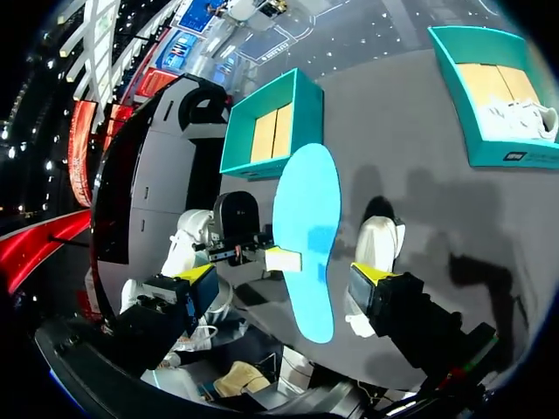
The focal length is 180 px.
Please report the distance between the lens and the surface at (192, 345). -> It's roughly 91.6 cm from the lens.
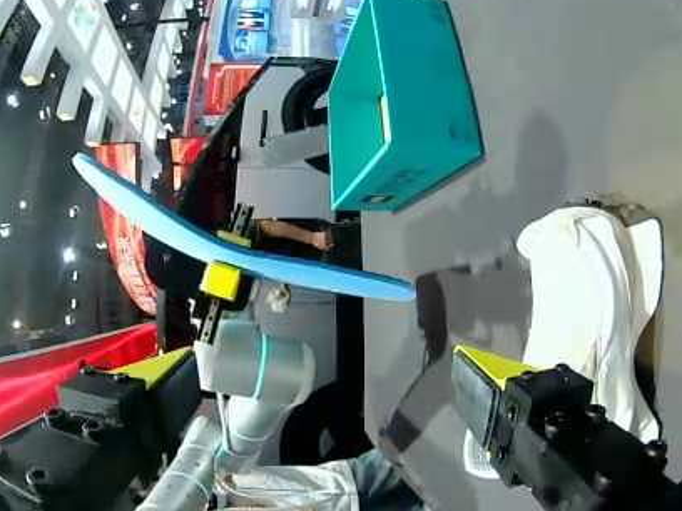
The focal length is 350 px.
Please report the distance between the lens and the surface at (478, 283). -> It's roughly 47.0 cm from the lens.
